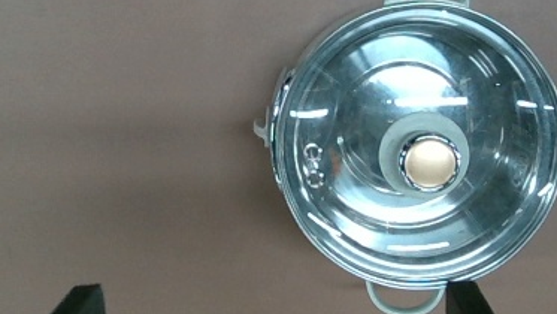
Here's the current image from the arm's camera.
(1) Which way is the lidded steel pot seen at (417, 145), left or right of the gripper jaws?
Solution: right
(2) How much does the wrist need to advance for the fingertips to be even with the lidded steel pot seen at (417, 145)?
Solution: 265 millimeters
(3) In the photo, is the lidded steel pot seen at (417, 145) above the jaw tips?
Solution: yes
